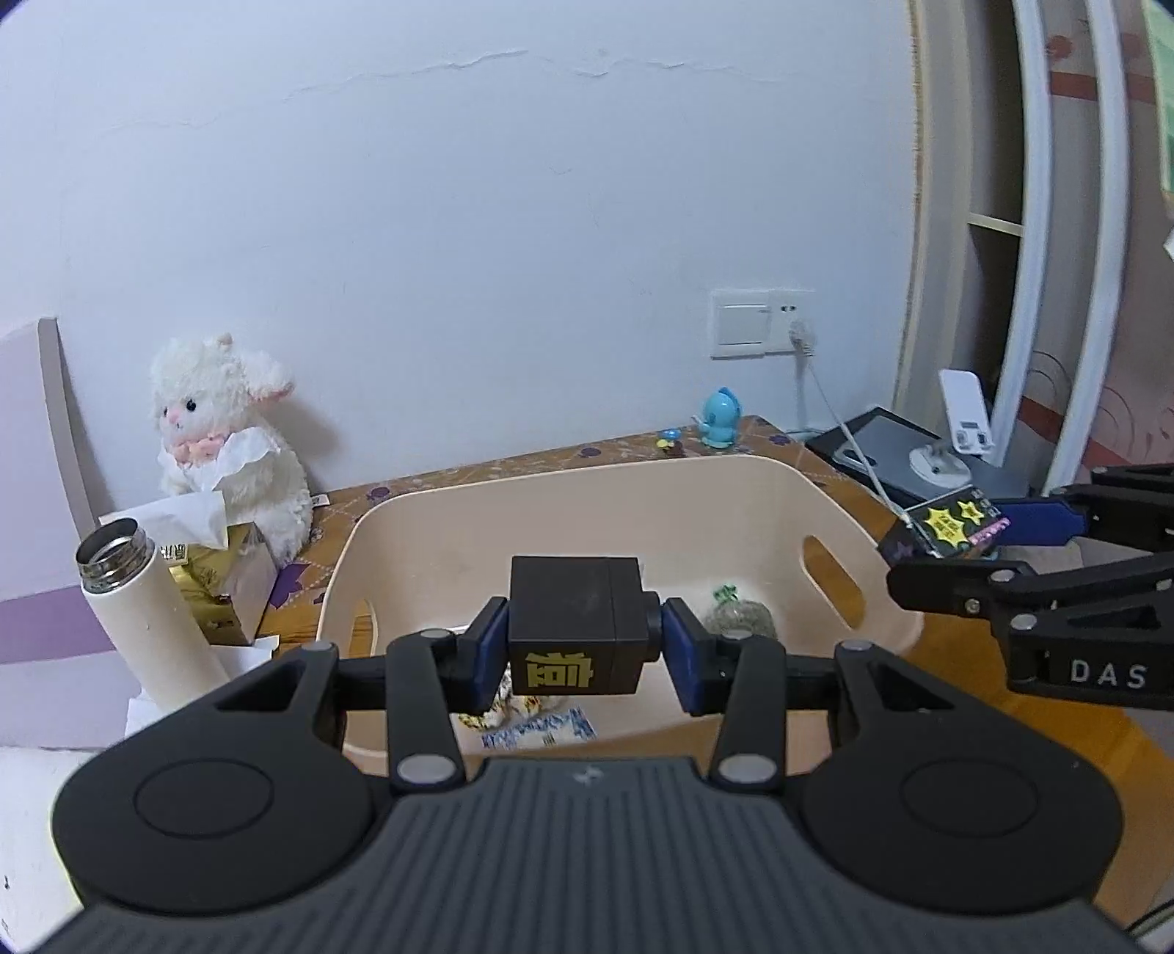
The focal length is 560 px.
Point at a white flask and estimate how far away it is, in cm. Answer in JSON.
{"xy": [142, 616], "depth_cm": 24.6}
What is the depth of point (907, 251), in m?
0.73
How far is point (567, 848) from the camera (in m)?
0.05
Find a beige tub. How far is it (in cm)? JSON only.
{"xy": [381, 528], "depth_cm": 33.8}
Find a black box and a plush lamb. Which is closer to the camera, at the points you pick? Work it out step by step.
Black box: at (576, 624), depth ≈ 14.3 cm
Plush lamb: at (220, 448), depth ≈ 41.5 cm
Depths: 14.3 < 41.5
Closer to the camera: black box
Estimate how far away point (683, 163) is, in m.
0.56
